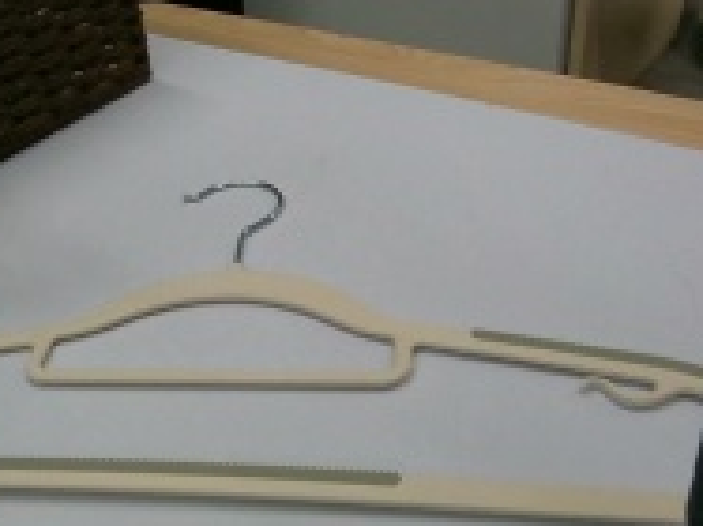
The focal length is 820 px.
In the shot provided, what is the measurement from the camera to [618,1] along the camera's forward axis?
5.349ft

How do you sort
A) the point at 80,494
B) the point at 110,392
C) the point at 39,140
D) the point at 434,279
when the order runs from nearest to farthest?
the point at 80,494 → the point at 110,392 → the point at 434,279 → the point at 39,140

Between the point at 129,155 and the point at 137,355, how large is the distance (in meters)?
0.175

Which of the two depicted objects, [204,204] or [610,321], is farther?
[204,204]

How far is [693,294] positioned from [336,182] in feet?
0.573

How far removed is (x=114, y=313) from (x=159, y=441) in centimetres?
8.2

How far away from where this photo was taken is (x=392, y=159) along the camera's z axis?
1.439 ft

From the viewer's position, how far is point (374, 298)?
1.127 feet

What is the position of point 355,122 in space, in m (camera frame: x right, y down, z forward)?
(0.001, -0.079, 0.477)

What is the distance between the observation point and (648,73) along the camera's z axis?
1914mm

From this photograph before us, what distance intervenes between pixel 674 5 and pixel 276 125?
5.607ft

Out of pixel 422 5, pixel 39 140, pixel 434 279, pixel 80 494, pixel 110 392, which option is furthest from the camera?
pixel 422 5

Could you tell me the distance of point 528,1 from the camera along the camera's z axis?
5.095 ft

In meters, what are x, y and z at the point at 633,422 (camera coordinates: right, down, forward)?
(0.094, 0.054, 0.283)

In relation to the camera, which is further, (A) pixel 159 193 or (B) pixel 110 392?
(A) pixel 159 193

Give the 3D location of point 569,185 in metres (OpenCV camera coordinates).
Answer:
(0.102, -0.036, 0.407)

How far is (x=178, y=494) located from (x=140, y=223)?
0.177 m

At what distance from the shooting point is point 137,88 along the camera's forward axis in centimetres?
53.7

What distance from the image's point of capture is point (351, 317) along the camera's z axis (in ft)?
1.099

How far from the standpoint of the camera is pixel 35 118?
475mm

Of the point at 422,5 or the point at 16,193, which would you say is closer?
the point at 16,193

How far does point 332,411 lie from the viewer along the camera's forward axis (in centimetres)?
29.2

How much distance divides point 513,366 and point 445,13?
1413 mm
